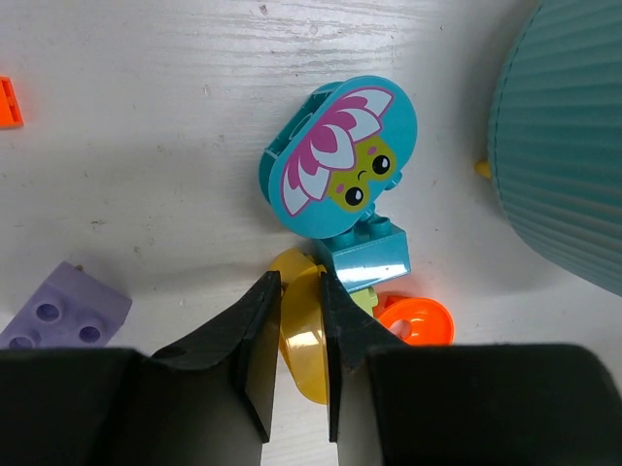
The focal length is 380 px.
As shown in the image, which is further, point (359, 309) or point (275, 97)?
point (275, 97)

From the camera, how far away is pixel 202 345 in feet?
0.257

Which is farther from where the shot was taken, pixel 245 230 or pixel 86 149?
pixel 245 230

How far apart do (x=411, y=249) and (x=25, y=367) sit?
0.173 m

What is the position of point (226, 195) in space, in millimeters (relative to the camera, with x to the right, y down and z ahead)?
(-36, -18, 159)

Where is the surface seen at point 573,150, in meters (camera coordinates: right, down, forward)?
(0.082, -0.028, 0.119)

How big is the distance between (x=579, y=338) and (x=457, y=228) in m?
0.129

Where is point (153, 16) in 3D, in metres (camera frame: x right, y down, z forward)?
(-0.057, -0.079, 0.133)

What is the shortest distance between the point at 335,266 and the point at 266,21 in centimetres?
9.6

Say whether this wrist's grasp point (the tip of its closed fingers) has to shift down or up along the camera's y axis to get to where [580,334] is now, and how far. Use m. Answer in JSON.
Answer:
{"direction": "down", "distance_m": 0.045}

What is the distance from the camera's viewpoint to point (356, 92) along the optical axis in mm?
128

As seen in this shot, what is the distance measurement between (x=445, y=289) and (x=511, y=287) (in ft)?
0.142

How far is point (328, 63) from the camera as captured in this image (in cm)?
15.3

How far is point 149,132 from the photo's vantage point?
14.4 centimetres

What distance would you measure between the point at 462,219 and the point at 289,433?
0.147 metres

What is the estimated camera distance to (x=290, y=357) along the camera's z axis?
0.153m

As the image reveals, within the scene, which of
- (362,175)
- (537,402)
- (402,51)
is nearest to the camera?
(537,402)

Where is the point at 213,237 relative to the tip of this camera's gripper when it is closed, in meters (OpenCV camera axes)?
(-0.037, -0.017, 0.014)

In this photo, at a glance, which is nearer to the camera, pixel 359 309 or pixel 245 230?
pixel 359 309

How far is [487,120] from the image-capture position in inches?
7.02

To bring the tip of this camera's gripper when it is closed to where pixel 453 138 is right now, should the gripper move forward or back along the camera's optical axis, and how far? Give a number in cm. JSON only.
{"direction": "forward", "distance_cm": 2.7}

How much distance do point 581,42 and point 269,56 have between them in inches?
4.16

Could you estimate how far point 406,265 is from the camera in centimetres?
15.5

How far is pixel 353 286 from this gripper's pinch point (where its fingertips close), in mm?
22

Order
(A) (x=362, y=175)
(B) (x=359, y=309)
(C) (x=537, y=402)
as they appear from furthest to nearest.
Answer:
(A) (x=362, y=175) > (B) (x=359, y=309) > (C) (x=537, y=402)

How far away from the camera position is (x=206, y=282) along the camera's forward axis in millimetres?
168

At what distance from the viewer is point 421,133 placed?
6.77 inches
